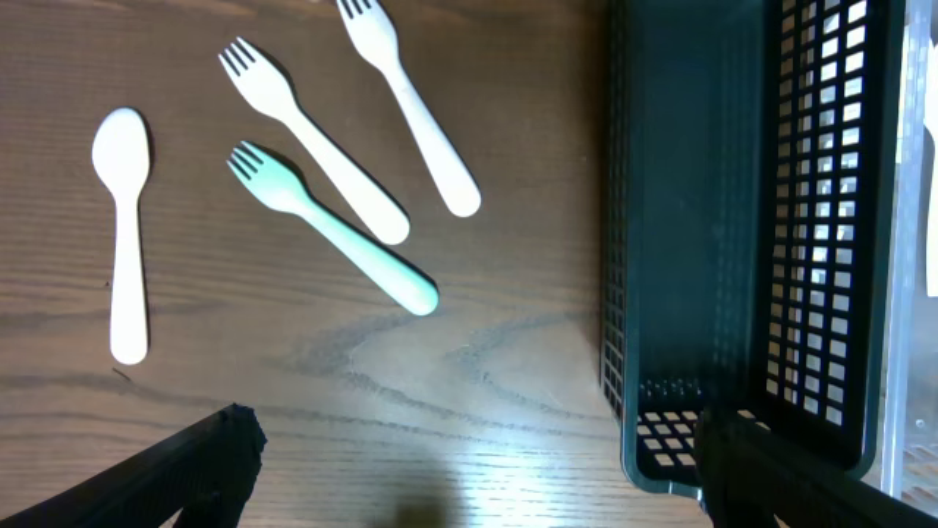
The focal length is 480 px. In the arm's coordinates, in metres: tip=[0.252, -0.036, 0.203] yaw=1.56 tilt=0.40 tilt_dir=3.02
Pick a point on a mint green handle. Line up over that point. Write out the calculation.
Mint green handle: at (412, 291)
Where the gripper would land: (455, 296)
Error right in the picture ≈ -0.027 m
Error up in the picture ≈ 0.004 m
Picture right, in the arm's axes = (cos(yaw), sin(yaw)) = (cos(1.56), sin(1.56)) = (0.011, 1.000)
Picture up, in the arm's axes = (-sin(yaw), cos(yaw)) = (-1.000, 0.011)
Move = error right × picture right + error up × picture up = -0.027 × (0.011, 1.000) + 0.004 × (-1.000, 0.011) = (-0.004, -0.027) m
New position = tip + move = (0.252, -0.036) + (-0.004, -0.027) = (0.248, -0.063) m
Length of the move = √((-0.004)² + (-0.027)²) = 0.027 m
Lined up before moving (within 0.02 m)? 0.027 ≥ 0.02, so no
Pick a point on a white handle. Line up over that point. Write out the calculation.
White handle: at (367, 197)
Where the gripper would land: (455, 296)
Error right in the picture ≈ -0.056 m
Error up in the picture ≈ 0.062 m
Picture right, in the arm's axes = (cos(yaw), sin(yaw)) = (cos(1.56), sin(1.56)) = (0.011, 1.000)
Picture up, in the arm's axes = (-sin(yaw), cos(yaw)) = (-1.000, 0.011)
Move = error right × picture right + error up × picture up = -0.056 × (0.011, 1.000) + 0.062 × (-1.000, 0.011) = (-0.063, -0.055) m
New position = tip + move = (0.252, -0.036) + (-0.063, -0.055) = (0.189, -0.091) m
Length of the move = √((-0.063)² + (-0.055)²) = 0.084 m
Lined up before moving (within 0.02 m)? 0.084 ≥ 0.02, so no
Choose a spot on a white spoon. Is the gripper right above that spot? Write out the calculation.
White spoon: at (122, 147)
Where the gripper would land: (455, 296)
Error right in the picture ≈ -0.207 m
Error up in the picture ≈ 0.092 m
Picture right, in the arm's axes = (cos(yaw), sin(yaw)) = (cos(1.56), sin(1.56)) = (0.011, 1.000)
Picture up, in the arm's axes = (-sin(yaw), cos(yaw)) = (-1.000, 0.011)
Move = error right × picture right + error up × picture up = -0.207 × (0.011, 1.000) + 0.092 × (-1.000, 0.011) = (-0.094, -0.206) m
New position = tip + move = (0.252, -0.036) + (-0.094, -0.206) = (0.158, -0.242) m
Length of the move = √((-0.094)² + (-0.206)²) = 0.226 m
Lined up (within 0.02 m)? 0.226 ≥ 0.02, so no
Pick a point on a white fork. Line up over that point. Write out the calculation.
White fork: at (261, 85)
Where the gripper would land: (455, 296)
Error right in the picture ≈ -0.119 m
Error up in the picture ≈ 0.130 m
Picture right, in the arm's axes = (cos(yaw), sin(yaw)) = (cos(1.56), sin(1.56)) = (0.011, 1.000)
Picture up, in the arm's axes = (-sin(yaw), cos(yaw)) = (-1.000, 0.011)
Move = error right × picture right + error up × picture up = -0.119 × (0.011, 1.000) + 0.130 × (-1.000, 0.011) = (-0.131, -0.118) m
New position = tip + move = (0.252, -0.036) + (-0.131, -0.118) = (0.121, -0.154) m
Length of the move = √((-0.131)² + (-0.118)²) = 0.176 m
Lined up before moving (within 0.02 m)? 0.176 ≥ 0.02, so no
